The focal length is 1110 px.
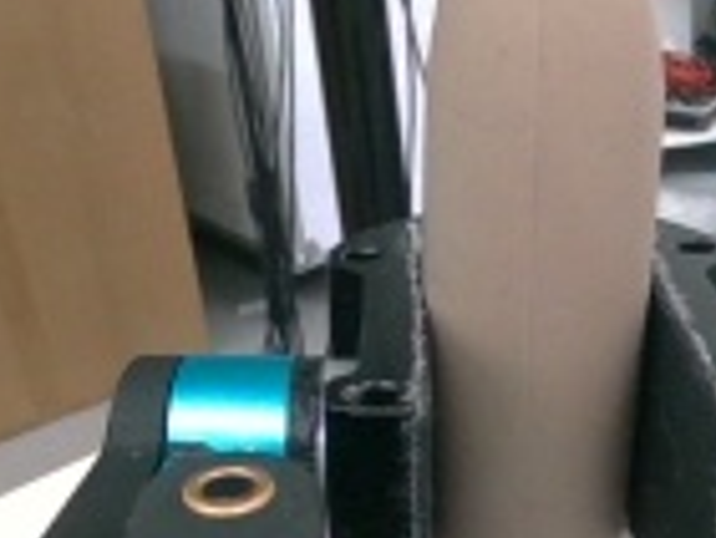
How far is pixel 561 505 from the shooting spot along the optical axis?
3.59 inches

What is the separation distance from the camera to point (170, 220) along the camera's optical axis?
7.236ft

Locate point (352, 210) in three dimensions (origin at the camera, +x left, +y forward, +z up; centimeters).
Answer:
(0.5, 164.8, 8.7)

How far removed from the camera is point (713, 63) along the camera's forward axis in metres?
3.13

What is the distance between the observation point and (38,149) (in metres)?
2.01

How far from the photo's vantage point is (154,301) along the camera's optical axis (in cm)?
224.2

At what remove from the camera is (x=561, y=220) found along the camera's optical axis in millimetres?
83

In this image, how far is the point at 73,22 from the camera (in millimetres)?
1985

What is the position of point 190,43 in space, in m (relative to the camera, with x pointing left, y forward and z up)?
(0.363, 2.438, 0.495)

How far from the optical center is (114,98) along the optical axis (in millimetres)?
2066

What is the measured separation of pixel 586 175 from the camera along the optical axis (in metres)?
0.08

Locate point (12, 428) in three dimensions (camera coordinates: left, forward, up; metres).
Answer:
(0.663, 2.159, -0.309)
